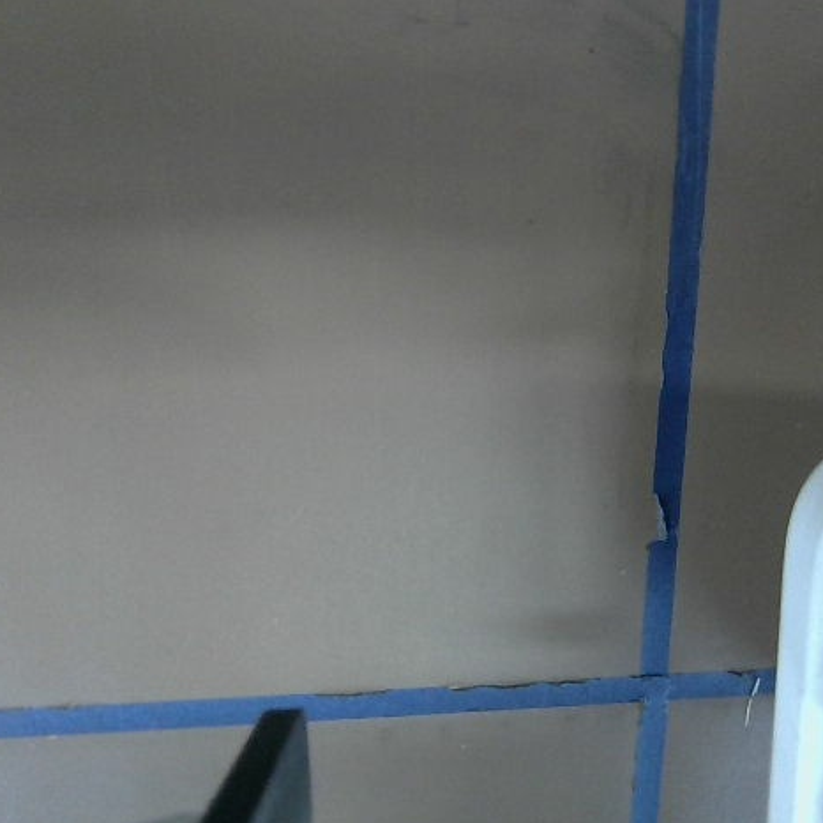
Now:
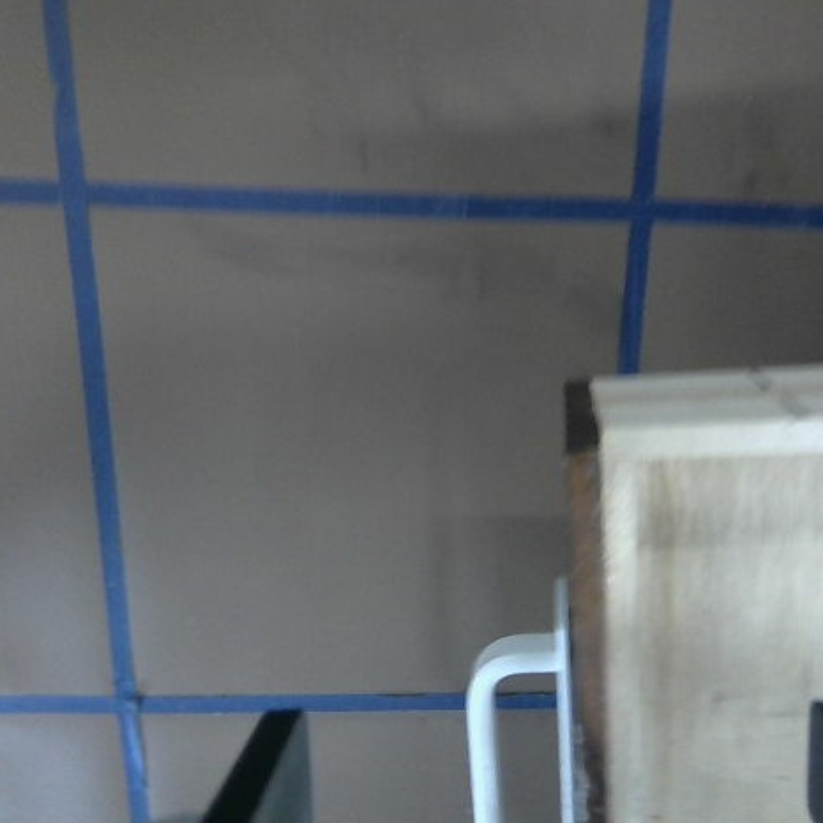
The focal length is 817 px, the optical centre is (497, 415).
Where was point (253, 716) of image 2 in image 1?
[109, 741]
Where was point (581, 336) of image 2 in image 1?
[619, 102]
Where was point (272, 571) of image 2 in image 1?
[131, 500]
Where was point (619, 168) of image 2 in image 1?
out of view
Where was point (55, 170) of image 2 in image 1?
out of view
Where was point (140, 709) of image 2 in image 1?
out of view
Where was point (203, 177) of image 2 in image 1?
out of view
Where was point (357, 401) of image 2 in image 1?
[262, 208]
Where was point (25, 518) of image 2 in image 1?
out of view
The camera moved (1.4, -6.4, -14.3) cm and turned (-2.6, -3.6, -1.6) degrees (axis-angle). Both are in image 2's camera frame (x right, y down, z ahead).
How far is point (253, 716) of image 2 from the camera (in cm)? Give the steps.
Match in image 1: (109, 741)
Lens distortion: small
Without the rotation = (109, 741) rotated by (2.6, 3.6, 1.6) degrees = (168, 681)
Shift in x = 168 - 253 = -85 px
Pixels from centre = 168 - 497 = -329 px
Depth = (focal length * move right - pixels from centre * move ahead) / shift = (817 * 1.4 - (-329) * (-14.3)) / (-85) = (1143.8 - 4704.7) / (-85) = -3560.9 / (-85) = 41.9 cm
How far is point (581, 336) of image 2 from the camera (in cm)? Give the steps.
Match in image 1: (619, 102)
Lens distortion: small
Without the rotation = (619, 102) rotated by (2.6, 3.6, 1.6) degrees = (684, 59)
Shift in y = 59 - 336 = -277 px
Pixels from centre = 59 - 415 = -356 px
Depth = (focal length * move down - pixels from centre * move ahead) / shift = (817 * (-6.4) - (-356) * (-14.3)) / (-277) = (-5228.8 - 5090.8) / (-277) = -10319.6 / (-277) = 37.3 cm
